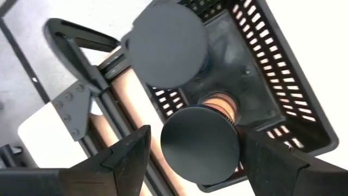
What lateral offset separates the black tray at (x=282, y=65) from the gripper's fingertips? 7.6 centimeters to the right
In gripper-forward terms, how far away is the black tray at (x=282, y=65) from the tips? About 4.6 centimeters
